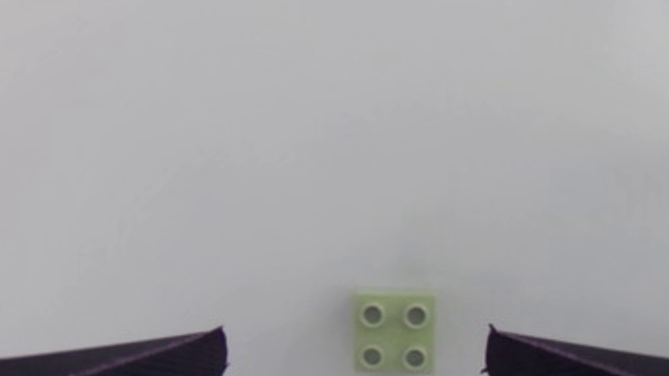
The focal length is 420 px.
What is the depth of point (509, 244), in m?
0.17
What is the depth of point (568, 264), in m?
0.16
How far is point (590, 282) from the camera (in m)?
0.16
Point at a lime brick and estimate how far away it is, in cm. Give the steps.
Location: (395, 332)
Edge pixels: (355, 330), (434, 332)
Span in pixels = √((434 − 355)² + (332 − 330)²) = 79 px
True span ≈ 3.0 cm
Distance from the camera = focal length × true span / span in pixels = 420 × 3.0 / 79 = 15.9 cm
